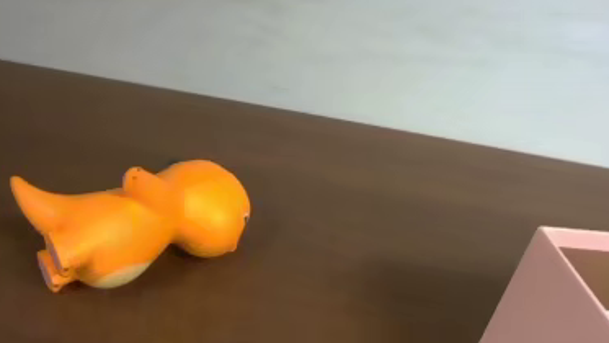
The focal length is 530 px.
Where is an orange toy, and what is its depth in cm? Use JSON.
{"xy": [110, 229], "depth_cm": 30.6}
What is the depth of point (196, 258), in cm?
37.5
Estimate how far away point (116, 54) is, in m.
0.614
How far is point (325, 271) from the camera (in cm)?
38.6
